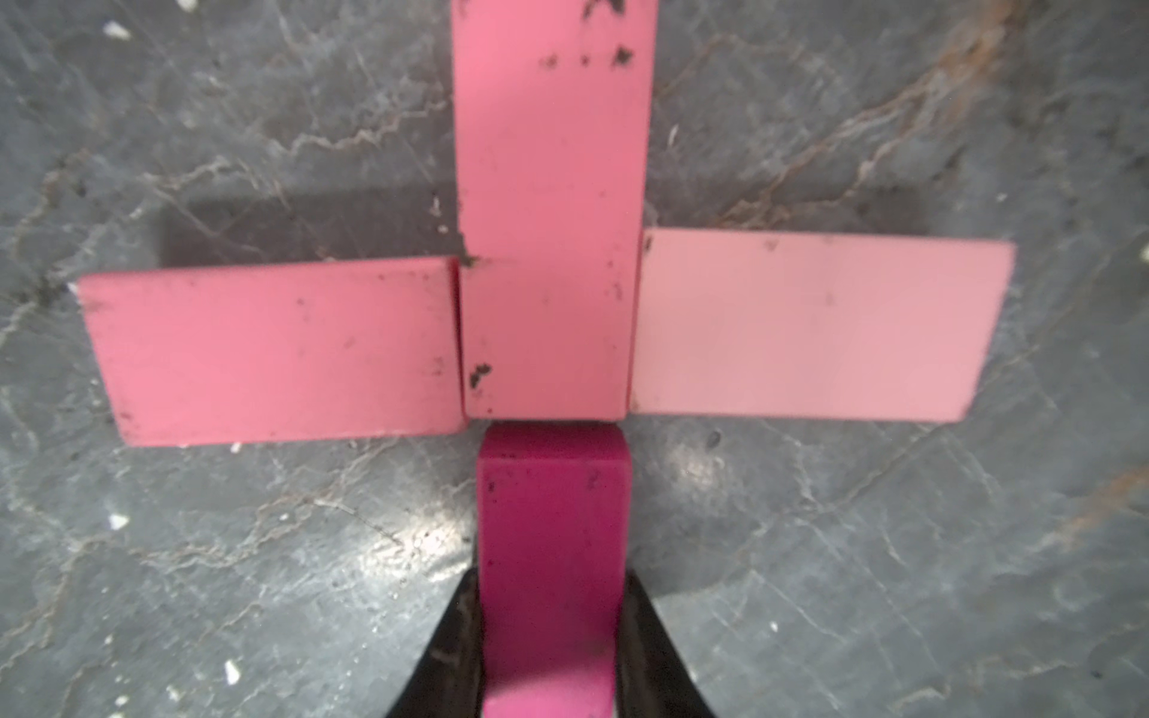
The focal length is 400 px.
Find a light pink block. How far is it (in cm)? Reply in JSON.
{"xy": [556, 61], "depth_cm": 5.6}
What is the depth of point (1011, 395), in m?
0.09
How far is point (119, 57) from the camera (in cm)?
6.8
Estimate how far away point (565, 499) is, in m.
0.07
